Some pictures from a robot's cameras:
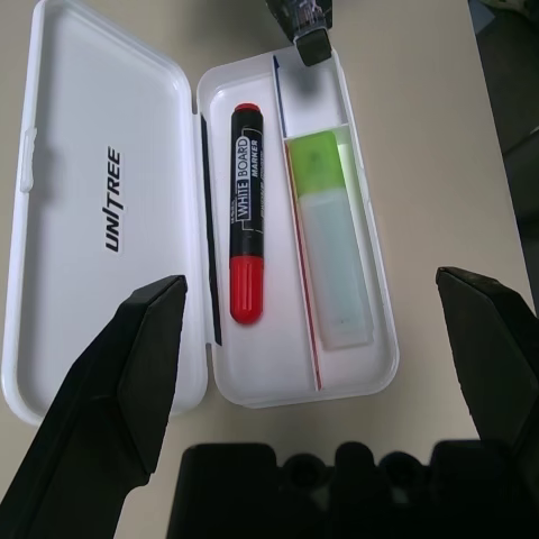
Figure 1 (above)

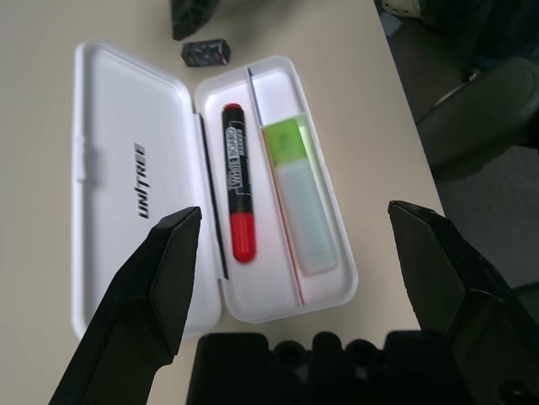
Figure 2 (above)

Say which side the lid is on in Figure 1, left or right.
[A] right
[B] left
[B] left
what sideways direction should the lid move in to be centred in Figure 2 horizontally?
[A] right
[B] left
[A] right
